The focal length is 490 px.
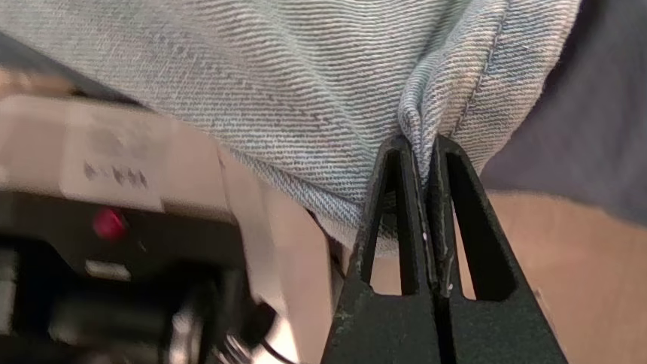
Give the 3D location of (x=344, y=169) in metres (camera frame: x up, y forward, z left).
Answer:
(0.004, 0.136, -0.006)

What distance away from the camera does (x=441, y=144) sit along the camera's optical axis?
116 mm

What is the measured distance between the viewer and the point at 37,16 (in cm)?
16.7

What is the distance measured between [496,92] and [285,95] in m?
0.06

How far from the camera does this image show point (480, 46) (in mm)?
122

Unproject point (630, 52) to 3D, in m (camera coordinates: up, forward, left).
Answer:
(0.050, 0.173, -0.119)

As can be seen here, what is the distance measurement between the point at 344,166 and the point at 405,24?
0.04m

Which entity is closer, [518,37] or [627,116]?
[518,37]

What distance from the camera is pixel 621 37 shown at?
172 mm

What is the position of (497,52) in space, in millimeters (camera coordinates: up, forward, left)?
(35, 124, -47)

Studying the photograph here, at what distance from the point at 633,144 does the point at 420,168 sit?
0.14m

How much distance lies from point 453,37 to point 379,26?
2.1 cm

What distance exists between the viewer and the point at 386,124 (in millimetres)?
133

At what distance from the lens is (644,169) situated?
0.21 meters

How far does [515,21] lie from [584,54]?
0.246ft

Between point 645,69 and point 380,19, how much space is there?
0.12 m

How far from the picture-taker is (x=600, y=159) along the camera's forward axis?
8.36 inches

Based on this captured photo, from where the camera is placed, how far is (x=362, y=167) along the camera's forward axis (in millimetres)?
135

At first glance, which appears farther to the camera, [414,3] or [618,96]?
[618,96]

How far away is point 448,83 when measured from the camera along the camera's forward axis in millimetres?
120
